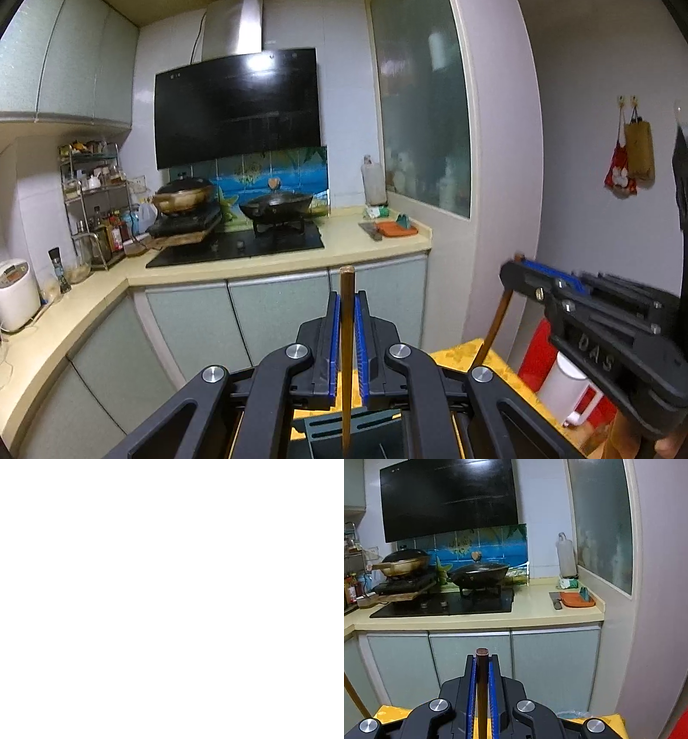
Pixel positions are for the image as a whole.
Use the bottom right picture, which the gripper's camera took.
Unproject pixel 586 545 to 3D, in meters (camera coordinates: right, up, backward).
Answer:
(0.376, 0.278, -1.116)

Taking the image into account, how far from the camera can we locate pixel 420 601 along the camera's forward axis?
1166 millimetres

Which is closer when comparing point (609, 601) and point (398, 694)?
point (609, 601)

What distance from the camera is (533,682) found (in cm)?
97.1

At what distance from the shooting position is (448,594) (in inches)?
48.84

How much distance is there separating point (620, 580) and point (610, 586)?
72mm

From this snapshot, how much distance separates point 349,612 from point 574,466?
1567mm

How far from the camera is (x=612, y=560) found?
773 millimetres

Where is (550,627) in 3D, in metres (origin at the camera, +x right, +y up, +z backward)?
(0.140, -0.114, -0.899)

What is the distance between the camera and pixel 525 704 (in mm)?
75

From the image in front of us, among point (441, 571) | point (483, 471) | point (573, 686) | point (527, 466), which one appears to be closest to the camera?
point (573, 686)

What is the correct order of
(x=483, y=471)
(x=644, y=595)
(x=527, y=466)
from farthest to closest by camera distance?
1. (x=527, y=466)
2. (x=483, y=471)
3. (x=644, y=595)

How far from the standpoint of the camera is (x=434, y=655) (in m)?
0.947

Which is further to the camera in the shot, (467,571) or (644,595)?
(467,571)

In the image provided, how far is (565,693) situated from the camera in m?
0.988

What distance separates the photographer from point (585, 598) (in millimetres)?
956

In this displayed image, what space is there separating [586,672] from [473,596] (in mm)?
694

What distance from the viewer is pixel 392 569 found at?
1.016 metres

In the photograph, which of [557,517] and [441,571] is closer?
[557,517]

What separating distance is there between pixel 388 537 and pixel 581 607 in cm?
118.4

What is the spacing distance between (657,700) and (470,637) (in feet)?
2.678

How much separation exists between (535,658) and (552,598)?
31.9cm

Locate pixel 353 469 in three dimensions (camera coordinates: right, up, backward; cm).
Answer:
(-108.7, 94.5, -106.3)
